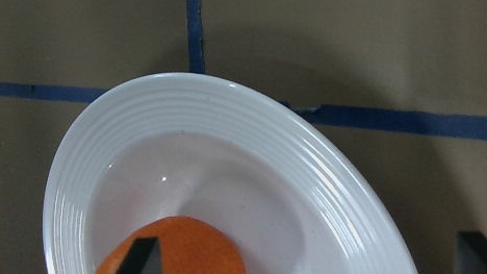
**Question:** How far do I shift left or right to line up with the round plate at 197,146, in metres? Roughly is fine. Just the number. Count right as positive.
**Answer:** -0.05

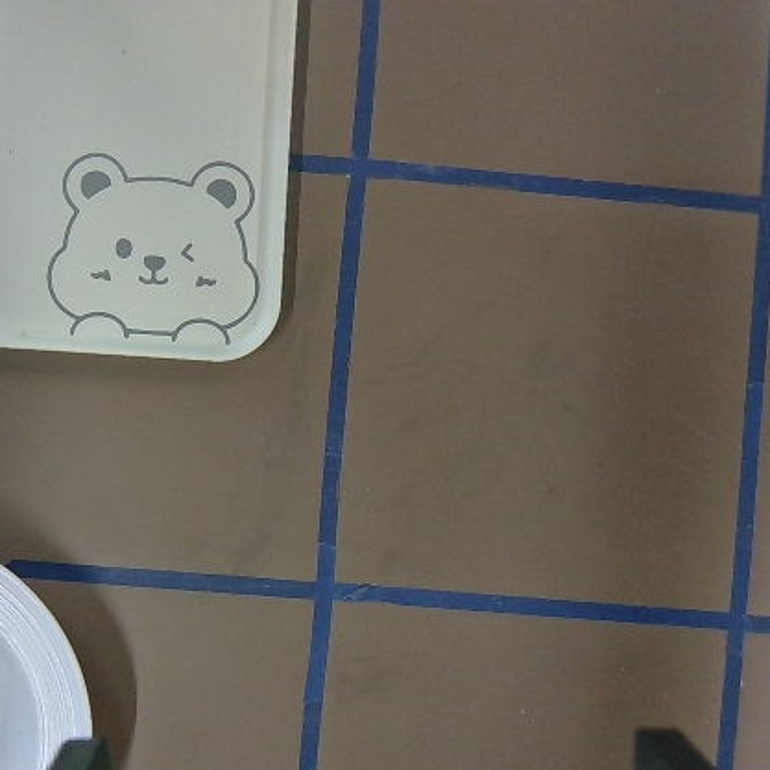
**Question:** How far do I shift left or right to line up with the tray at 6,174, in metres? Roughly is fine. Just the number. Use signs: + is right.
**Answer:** -0.18

